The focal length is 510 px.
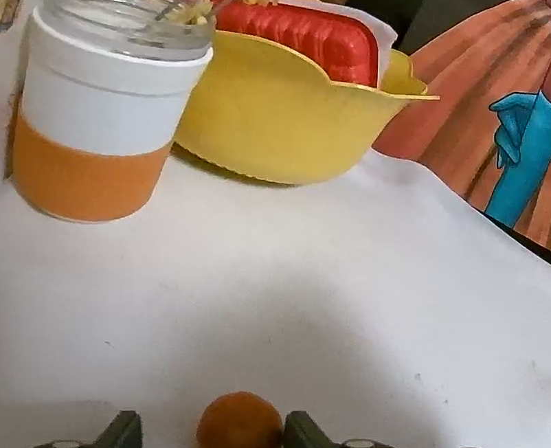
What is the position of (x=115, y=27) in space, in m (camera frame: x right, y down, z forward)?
(-0.064, -0.085, 0.197)

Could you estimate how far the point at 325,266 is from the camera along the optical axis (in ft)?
0.974

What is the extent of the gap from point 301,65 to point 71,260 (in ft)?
0.473

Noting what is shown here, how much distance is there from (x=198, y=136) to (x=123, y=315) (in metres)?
0.134

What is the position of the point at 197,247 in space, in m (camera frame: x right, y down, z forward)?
(-0.040, 0.012, 0.261)

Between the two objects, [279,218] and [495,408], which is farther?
[279,218]

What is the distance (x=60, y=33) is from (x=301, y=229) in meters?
0.188

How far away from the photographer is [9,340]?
6.60 inches

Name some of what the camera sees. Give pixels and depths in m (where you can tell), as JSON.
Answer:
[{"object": "small orange fruit", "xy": [240, 432], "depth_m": 0.155}, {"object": "glass jar", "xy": [105, 98]}, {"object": "yellow bowl", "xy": [297, 119], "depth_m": 0.281}, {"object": "red ribbed box", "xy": [297, 36], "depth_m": 0.298}, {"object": "table", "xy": [346, 263], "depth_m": 0.308}]

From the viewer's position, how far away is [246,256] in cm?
27.2

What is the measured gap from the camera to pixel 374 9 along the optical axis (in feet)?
2.092

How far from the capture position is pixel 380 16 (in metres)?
0.643

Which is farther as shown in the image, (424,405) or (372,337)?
(372,337)

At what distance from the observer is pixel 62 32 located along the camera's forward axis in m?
0.184

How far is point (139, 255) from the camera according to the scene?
0.237 meters

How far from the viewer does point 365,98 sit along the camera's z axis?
0.273m

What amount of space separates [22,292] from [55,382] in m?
0.046

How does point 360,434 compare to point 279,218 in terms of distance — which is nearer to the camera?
point 360,434
